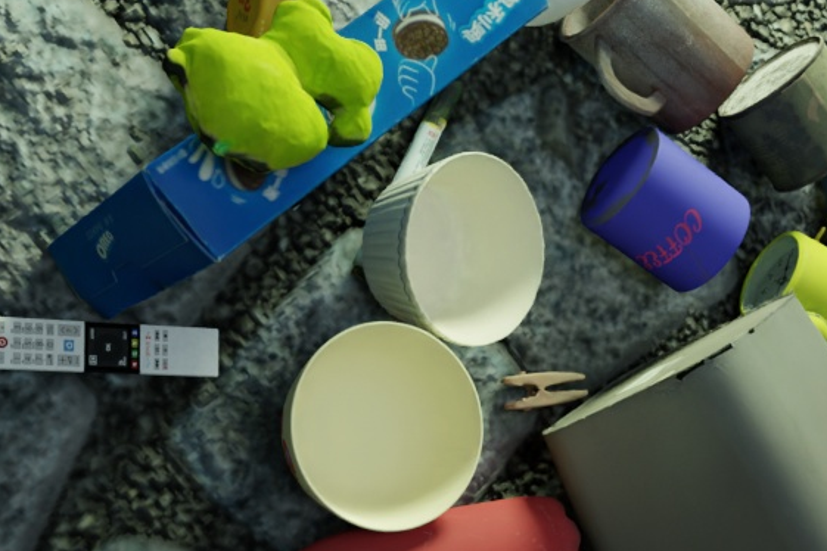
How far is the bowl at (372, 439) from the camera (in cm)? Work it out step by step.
Edges: (383, 320), (383, 532)
Actual span ≈ 12.4 cm
Span in the image = 532 − 320 = 212 px
Focal length ≈ 1350 px
Depth = focal length × actual span / span in the image = 1350 × 12.4 / 212 = 79.0 cm
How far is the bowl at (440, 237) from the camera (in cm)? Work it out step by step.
Edges: (467, 151), (466, 347)
Actual span ≈ 11.9 cm
Span in the image = √((467 − 466)² + (347 − 151)²) = 196 px
Depth = focal length × actual span / span in the image = 1350 × 11.9 / 196 = 82.0 cm
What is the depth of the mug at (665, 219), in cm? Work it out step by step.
Edges: (600, 165), (731, 259)
Actual span ≈ 11.1 cm
Span in the image = √((731 − 600)² + (259 − 165)²) = 161 px
Depth = focal length × actual span / span in the image = 1350 × 11.1 / 161 = 93.1 cm
